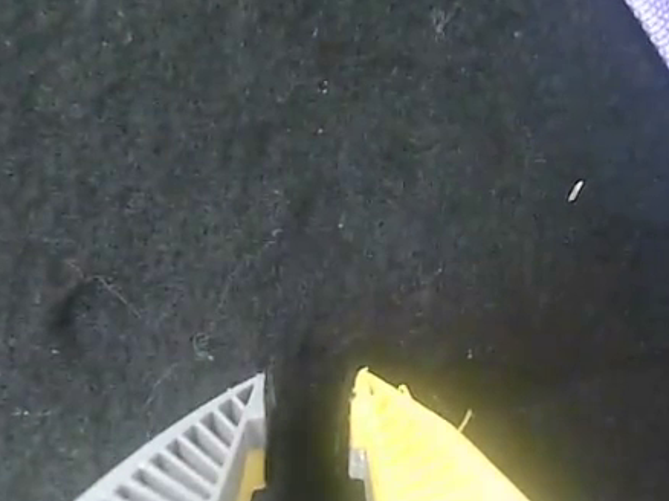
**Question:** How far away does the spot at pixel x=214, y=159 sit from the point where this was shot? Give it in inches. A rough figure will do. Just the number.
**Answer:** 5

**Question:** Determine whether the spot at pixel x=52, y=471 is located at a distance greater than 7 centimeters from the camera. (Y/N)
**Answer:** Y

